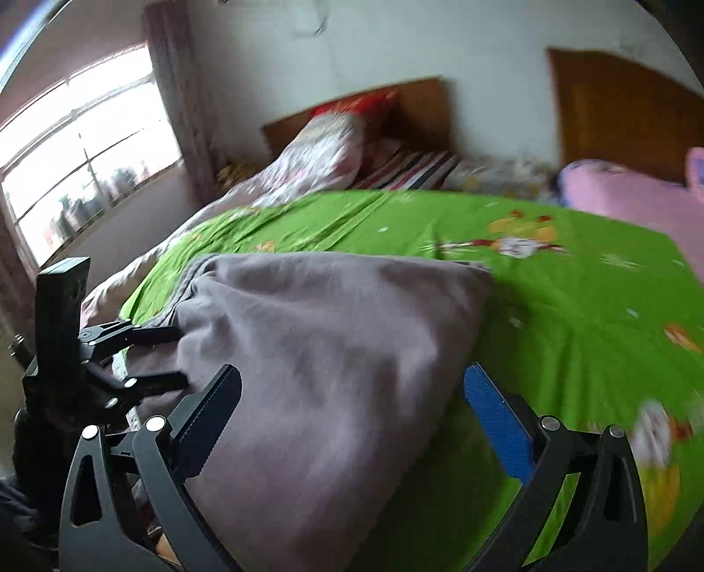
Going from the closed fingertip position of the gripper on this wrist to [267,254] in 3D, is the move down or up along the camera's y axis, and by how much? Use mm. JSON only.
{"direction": "up", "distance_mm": 77}

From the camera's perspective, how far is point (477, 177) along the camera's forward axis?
1.062 meters

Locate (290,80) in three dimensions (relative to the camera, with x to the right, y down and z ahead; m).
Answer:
(-0.471, -1.564, 1.528)

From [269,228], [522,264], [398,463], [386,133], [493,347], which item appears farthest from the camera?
[386,133]

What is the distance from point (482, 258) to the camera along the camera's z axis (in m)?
0.298

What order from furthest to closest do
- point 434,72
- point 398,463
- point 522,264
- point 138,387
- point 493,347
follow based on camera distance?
point 434,72, point 522,264, point 493,347, point 138,387, point 398,463

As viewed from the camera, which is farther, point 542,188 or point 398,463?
point 542,188

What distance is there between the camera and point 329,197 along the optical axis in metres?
0.607

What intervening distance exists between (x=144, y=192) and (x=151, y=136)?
0.563 meters

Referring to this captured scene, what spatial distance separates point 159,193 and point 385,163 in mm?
1917

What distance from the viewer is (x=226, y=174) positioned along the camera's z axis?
188.4cm

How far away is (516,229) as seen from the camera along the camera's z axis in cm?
32.6

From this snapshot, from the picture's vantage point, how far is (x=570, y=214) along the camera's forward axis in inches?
12.67

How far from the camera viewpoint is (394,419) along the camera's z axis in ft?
0.453

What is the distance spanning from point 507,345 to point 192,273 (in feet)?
1.180

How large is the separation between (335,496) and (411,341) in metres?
0.108

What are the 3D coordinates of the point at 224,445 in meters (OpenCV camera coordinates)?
(-0.083, 0.099, 0.141)

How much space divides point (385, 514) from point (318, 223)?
1.508ft

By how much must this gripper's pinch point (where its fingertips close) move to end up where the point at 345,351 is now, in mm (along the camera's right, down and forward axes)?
(-7, 4, 53)

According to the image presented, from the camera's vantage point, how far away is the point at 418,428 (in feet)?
0.452

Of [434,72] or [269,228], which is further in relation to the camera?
[434,72]

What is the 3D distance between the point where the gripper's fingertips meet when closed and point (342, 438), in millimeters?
46

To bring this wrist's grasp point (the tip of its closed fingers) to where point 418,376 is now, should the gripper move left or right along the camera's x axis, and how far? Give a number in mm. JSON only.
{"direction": "right", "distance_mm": 38}

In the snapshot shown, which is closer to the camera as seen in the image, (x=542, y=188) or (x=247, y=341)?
(x=247, y=341)

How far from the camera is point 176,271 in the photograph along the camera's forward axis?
51.4 centimetres

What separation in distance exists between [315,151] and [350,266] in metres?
1.294

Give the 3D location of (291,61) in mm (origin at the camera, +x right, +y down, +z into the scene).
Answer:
(-454, -1670, 1403)
